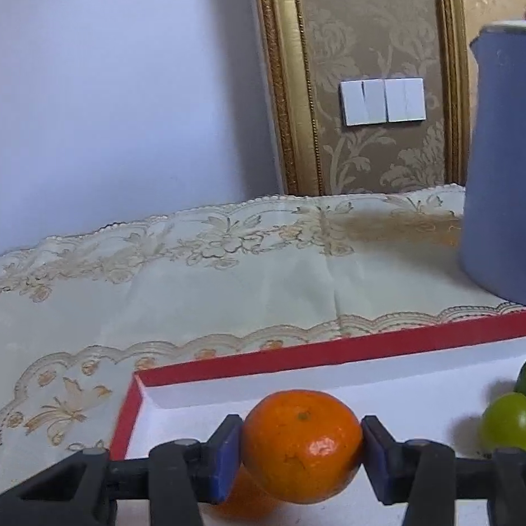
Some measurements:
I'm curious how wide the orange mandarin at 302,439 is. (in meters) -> Just about 0.04 m.
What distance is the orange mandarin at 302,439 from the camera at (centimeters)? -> 13 cm, roughly.
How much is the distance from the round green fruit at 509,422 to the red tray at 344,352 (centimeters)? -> About 11 cm, straight-line.
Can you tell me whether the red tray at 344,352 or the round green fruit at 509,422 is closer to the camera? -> It's the round green fruit.
